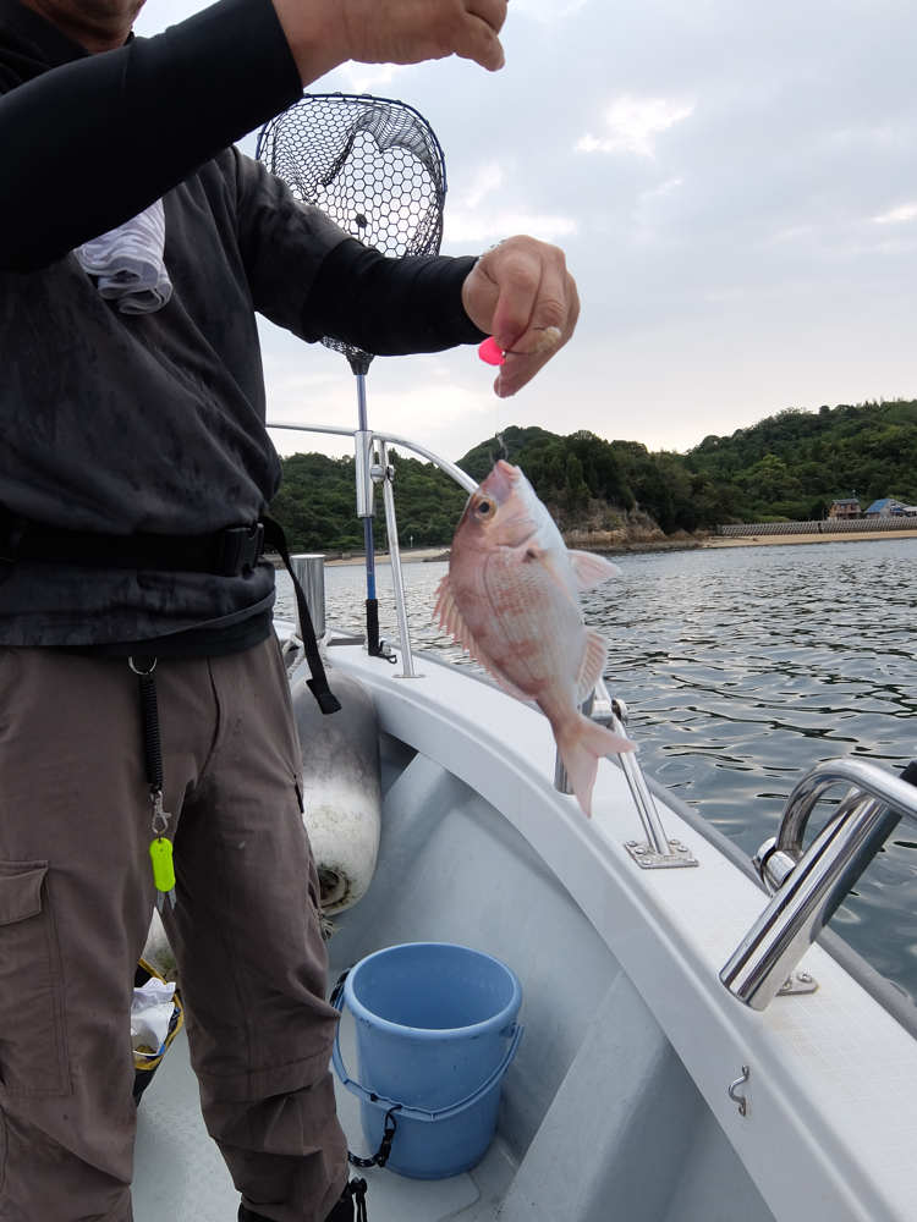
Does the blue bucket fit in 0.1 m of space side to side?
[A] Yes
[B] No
B

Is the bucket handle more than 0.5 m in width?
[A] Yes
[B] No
B

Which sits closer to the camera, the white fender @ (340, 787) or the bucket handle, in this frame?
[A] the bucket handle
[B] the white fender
A

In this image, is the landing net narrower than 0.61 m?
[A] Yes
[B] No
A

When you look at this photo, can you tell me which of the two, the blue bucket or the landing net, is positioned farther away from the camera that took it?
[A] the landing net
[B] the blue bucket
A

